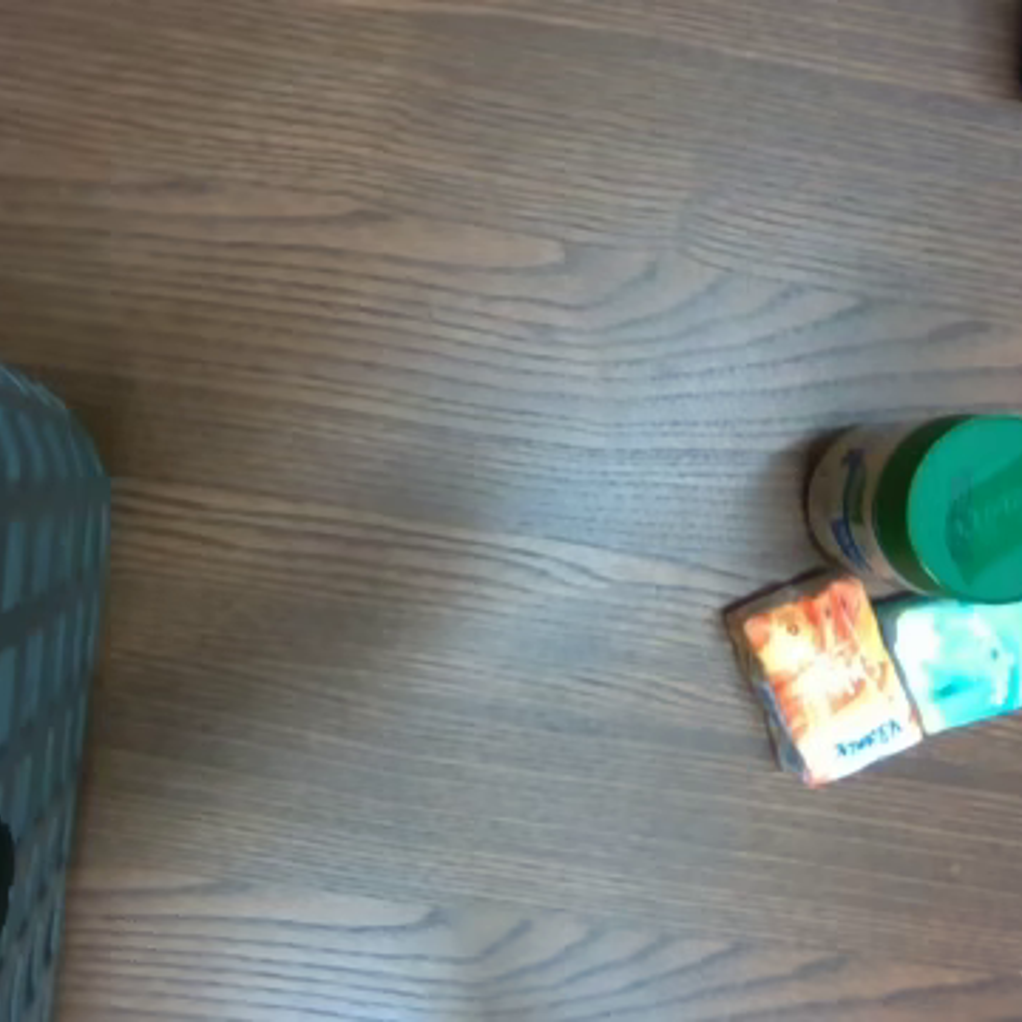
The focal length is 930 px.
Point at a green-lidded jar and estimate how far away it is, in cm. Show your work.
Location: (949, 498)
Endpoints: (948, 418), (948, 594)
Apparent size = 594 − 418 = 176 px
Actual size ≈ 5.9 cm
Depth = focal length × actual size ÷ apparent size = 930 × 5.9 ÷ 176 = 31.2 cm
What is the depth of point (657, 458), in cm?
38.8
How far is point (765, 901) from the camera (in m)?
0.401
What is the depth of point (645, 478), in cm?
38.8
